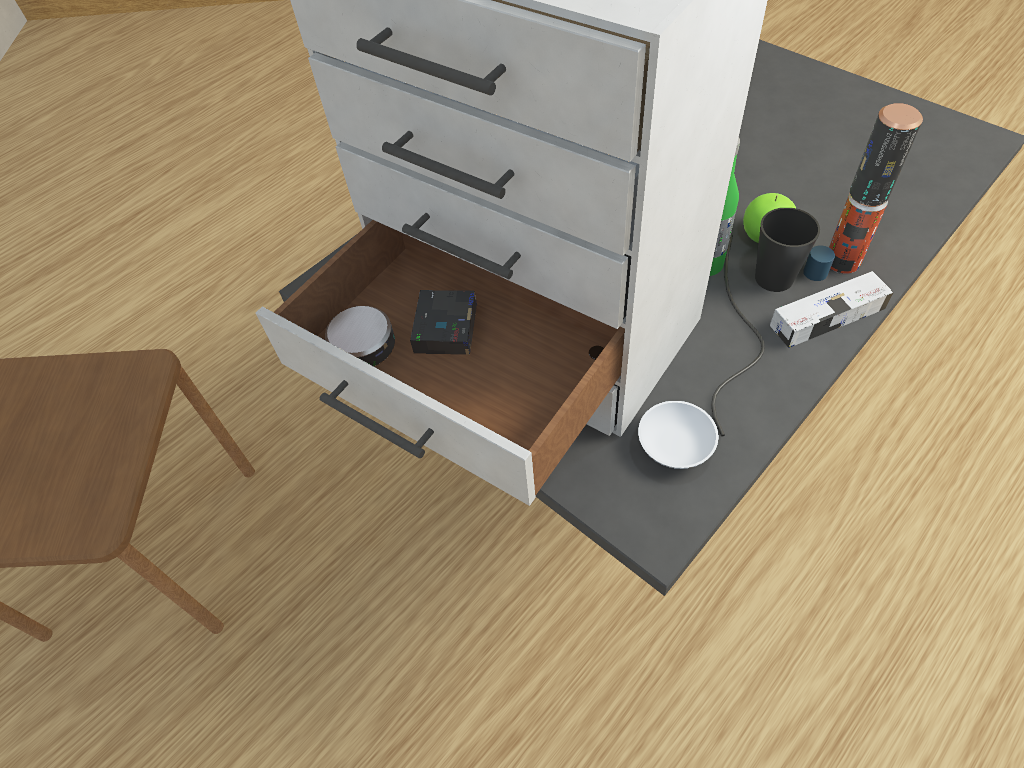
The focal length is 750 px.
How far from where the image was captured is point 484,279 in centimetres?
102.3

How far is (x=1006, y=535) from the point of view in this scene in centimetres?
162.2

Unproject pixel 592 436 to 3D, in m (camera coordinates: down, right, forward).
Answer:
(0.072, 0.110, 1.023)

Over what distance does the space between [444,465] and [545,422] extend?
95.4 centimetres

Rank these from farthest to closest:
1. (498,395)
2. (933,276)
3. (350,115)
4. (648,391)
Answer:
(933,276) → (648,391) → (498,395) → (350,115)

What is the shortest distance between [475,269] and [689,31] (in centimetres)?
47.5

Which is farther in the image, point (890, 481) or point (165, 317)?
point (165, 317)

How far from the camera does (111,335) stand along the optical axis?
2135 mm

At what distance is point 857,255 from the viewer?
112.6 centimetres

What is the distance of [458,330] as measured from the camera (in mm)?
952

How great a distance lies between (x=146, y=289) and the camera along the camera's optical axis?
223.3 cm

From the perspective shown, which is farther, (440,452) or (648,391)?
(648,391)

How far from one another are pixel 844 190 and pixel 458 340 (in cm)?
76.2

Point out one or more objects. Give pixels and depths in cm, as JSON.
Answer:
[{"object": "bowl", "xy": [678, 434], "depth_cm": 101.1}]

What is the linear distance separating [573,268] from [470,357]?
22.1 centimetres

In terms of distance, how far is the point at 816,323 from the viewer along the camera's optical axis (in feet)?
3.492

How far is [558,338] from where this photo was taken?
96.9 centimetres

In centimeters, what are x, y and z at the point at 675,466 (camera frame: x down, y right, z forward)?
(10.5, 20.8, 95.6)
